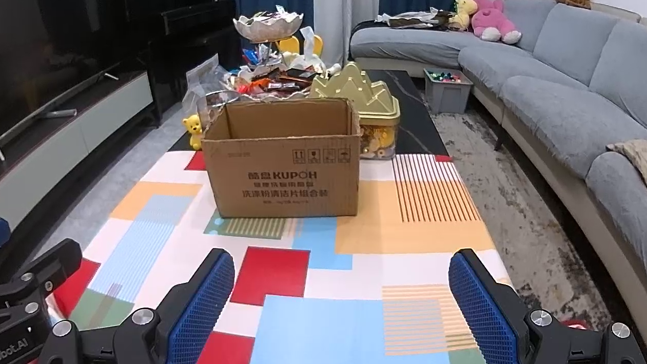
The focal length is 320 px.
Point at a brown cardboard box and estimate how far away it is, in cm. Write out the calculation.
Location: (275, 157)
Endpoints: (205, 160), (359, 156)
Size in the image = √((359 - 205)² + (160 - 156)²) = 154 px
Physical size ≈ 22.8 cm
Depth = focal length · physical size / size in the image = 320 · 22.8 / 154 = 47.4 cm
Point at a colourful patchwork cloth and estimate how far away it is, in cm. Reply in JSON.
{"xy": [341, 359], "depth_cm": 30.2}
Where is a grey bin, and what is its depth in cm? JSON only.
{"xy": [446, 97], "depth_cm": 184.0}
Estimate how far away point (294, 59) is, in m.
1.119
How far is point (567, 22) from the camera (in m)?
1.503
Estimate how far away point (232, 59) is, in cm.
257.9
